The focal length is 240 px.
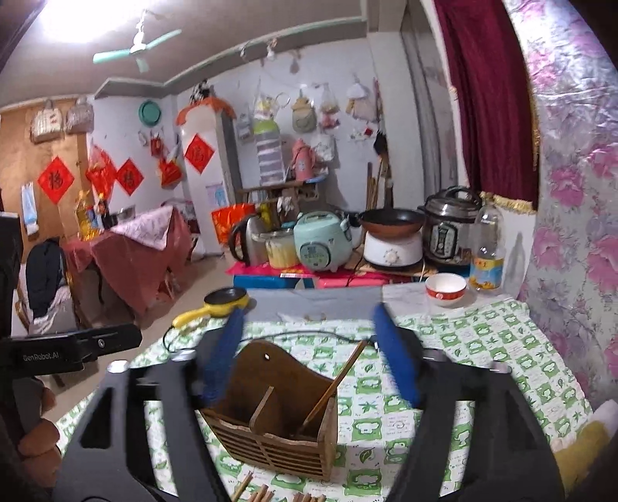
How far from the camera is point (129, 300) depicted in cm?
126.0

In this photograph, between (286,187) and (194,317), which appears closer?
(194,317)

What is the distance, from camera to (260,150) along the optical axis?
202.1 cm

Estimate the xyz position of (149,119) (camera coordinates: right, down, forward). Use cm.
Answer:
(-200.7, -159.1, 215.8)

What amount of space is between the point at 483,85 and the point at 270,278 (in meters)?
1.148

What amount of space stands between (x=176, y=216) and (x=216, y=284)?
68.9 centimetres

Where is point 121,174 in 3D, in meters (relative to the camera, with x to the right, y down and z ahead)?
(-2.068, -0.796, 1.910)

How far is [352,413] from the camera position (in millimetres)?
304

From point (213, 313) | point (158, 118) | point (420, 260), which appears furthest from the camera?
point (158, 118)

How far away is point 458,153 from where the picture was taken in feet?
3.209

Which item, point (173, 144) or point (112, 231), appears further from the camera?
point (173, 144)

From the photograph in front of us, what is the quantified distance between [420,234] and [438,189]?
1466 mm

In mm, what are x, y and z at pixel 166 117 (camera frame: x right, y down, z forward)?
(-1888, -1699, 2375)

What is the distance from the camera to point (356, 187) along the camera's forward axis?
7.646ft

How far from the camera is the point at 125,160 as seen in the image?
1.944 m

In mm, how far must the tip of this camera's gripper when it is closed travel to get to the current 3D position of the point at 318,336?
435

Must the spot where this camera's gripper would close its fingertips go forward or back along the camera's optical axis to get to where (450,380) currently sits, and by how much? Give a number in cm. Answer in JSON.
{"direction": "back", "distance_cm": 6.2}

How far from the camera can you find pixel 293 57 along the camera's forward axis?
192.2 centimetres

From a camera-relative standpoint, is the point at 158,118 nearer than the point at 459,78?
No

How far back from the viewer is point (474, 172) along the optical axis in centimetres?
75.6

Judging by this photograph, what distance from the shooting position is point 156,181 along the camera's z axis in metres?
2.433

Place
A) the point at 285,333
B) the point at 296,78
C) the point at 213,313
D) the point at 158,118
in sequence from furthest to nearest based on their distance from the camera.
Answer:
the point at 158,118 > the point at 296,78 > the point at 213,313 > the point at 285,333

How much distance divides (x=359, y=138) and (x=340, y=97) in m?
0.461

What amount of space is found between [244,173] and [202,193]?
1.739 ft

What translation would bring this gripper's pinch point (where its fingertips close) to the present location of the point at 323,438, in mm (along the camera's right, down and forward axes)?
(11, 138, 36)

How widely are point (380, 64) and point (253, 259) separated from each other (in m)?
2.030

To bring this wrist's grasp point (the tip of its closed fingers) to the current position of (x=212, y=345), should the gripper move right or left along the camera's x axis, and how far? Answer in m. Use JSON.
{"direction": "left", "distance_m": 0.044}
